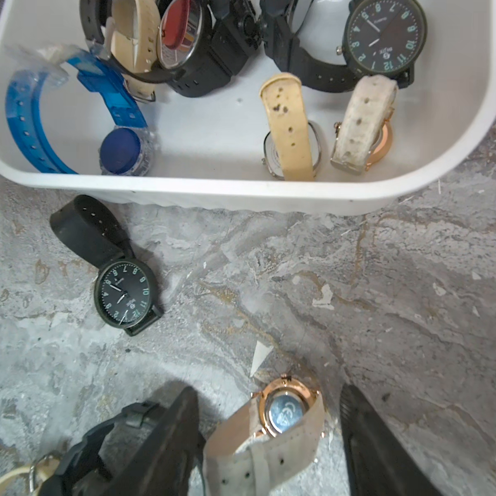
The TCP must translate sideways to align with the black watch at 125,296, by 9.4 cm left.
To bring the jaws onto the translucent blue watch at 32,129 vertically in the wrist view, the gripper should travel 7.4 cm up.
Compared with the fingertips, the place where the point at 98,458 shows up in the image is lower.
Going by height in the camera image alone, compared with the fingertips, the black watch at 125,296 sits higher.
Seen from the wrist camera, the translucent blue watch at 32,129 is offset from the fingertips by 11.8 cm left.
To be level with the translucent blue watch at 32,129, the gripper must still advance 8.2 cm.
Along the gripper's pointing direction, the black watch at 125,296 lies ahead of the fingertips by 8.2 cm.
